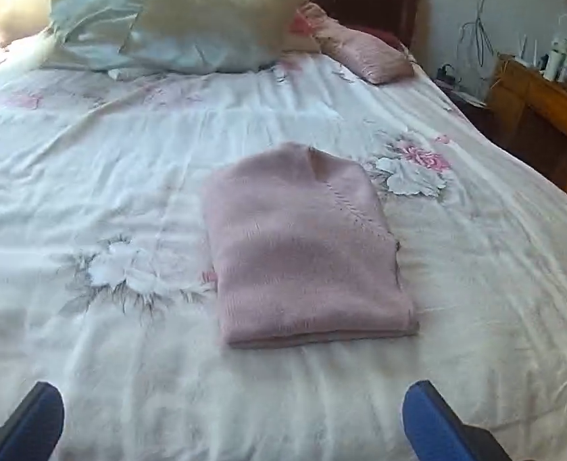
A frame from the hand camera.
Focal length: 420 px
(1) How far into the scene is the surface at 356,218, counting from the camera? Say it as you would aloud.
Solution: Five hundred millimetres
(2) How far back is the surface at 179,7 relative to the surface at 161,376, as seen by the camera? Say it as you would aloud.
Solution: Six hundred fifty-five millimetres
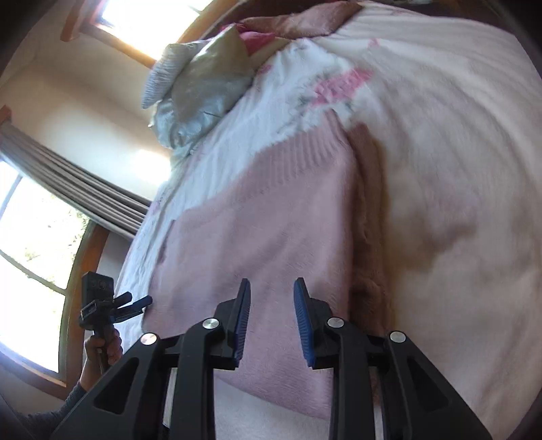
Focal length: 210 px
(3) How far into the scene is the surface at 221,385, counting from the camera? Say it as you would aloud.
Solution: One hundred seventy-two millimetres
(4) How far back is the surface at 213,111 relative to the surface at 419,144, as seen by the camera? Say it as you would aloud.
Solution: Five hundred seventy-four millimetres
